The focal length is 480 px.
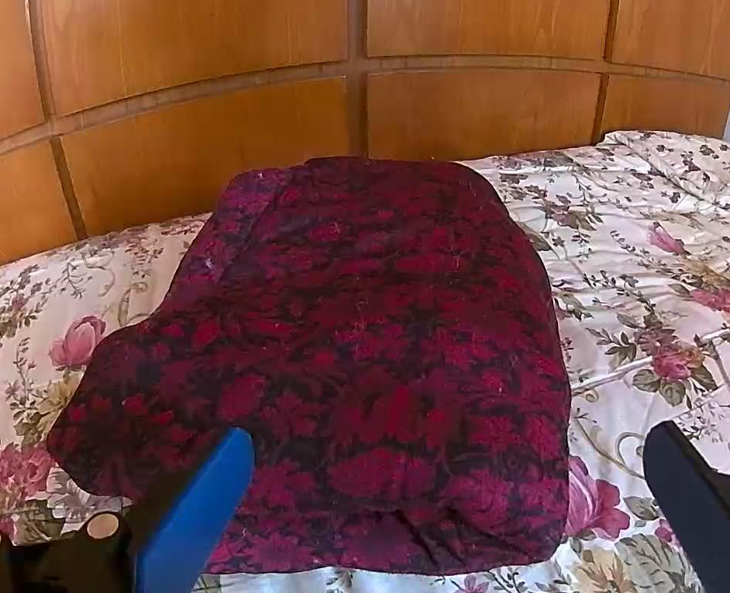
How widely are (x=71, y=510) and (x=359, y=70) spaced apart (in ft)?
1.74

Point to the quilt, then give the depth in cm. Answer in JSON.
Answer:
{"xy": [716, 318], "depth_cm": 32.6}

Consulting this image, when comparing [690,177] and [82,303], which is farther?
[690,177]

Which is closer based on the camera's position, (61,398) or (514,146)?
(61,398)

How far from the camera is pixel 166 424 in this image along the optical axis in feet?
0.48

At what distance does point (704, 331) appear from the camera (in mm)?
317

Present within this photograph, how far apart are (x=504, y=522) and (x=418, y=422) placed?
0.158ft

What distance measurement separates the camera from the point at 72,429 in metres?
0.14

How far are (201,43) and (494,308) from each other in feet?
1.54

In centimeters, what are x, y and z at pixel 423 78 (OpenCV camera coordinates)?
(6.6, -27.7, 56.0)

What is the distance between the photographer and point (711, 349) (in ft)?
0.98

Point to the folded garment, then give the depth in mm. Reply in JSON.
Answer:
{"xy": [361, 364], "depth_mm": 160}

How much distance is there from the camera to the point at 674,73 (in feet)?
2.05

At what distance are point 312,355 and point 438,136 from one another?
0.52 m

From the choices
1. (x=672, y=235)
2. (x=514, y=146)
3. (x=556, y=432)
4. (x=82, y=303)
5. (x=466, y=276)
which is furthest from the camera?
(x=514, y=146)

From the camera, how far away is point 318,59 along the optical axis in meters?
0.51

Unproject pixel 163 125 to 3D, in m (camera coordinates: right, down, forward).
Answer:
(-0.246, -0.199, 0.508)

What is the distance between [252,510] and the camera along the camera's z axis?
144 mm

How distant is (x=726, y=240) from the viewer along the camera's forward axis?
435mm
